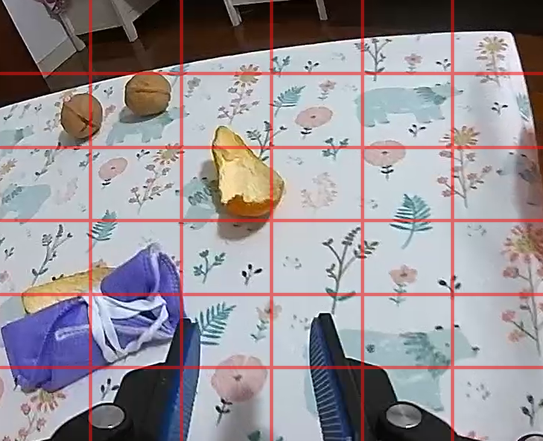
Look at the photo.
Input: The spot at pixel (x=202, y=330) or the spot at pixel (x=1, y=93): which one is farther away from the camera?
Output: The spot at pixel (x=1, y=93).
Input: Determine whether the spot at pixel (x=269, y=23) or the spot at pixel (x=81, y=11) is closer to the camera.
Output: The spot at pixel (x=269, y=23).
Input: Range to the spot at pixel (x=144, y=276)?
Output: Approx. 17.9 cm.
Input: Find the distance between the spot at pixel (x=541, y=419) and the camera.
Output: Approx. 12.7 cm.
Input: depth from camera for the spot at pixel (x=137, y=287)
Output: Approx. 18.1 cm.
